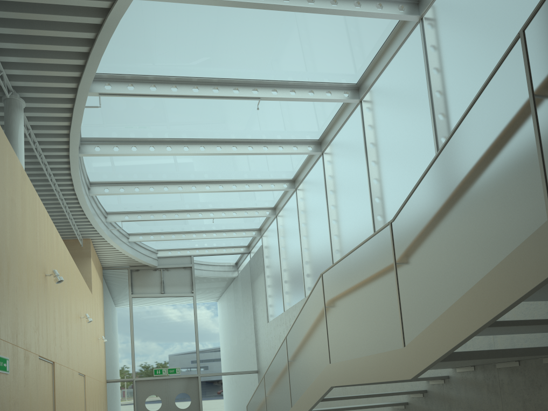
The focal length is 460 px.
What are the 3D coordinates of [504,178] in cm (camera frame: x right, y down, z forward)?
(124, -13, 261)

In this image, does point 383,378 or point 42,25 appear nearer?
point 383,378

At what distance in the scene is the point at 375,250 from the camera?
155 inches

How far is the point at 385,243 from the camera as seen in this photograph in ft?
12.4

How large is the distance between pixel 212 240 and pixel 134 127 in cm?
684

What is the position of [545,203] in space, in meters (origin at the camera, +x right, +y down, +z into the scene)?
(1.31, -0.01, 2.32)

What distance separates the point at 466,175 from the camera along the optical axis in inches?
115

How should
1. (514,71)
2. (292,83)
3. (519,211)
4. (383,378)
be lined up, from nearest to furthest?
1. (519,211)
2. (514,71)
3. (383,378)
4. (292,83)

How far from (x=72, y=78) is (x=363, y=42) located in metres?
3.89

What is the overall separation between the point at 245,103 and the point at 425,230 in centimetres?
541

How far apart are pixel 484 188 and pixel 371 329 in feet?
5.35

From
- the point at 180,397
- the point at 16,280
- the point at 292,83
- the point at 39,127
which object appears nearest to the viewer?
the point at 16,280

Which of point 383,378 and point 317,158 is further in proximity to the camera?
point 317,158

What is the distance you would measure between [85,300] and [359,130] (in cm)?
649

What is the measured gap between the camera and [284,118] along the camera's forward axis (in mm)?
8740

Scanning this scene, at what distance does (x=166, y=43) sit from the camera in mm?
6683

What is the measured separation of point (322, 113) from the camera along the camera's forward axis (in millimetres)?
8782

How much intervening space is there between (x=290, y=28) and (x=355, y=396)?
4764 millimetres

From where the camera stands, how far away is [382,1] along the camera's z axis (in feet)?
21.5

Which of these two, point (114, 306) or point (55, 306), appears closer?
point (55, 306)

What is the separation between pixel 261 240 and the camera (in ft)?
46.6

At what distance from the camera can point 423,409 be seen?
216 inches

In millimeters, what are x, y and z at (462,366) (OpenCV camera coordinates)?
(2022, 1669, 4638)
